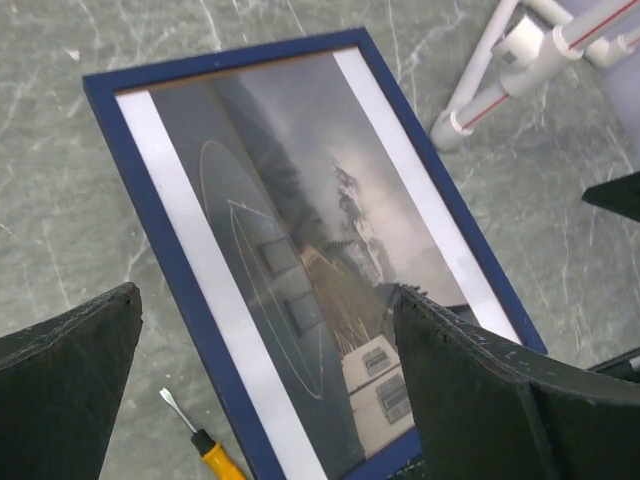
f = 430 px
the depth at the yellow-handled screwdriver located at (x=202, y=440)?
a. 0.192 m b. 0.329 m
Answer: b.
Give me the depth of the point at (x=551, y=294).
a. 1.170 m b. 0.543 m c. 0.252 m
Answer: b.
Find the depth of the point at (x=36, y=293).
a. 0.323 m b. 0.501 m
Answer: a.
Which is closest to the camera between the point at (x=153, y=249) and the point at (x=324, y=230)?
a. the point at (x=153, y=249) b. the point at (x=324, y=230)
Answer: a.
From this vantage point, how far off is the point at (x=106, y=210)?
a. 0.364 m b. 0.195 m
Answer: a.
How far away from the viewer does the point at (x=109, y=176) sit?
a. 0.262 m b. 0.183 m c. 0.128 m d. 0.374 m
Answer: d.
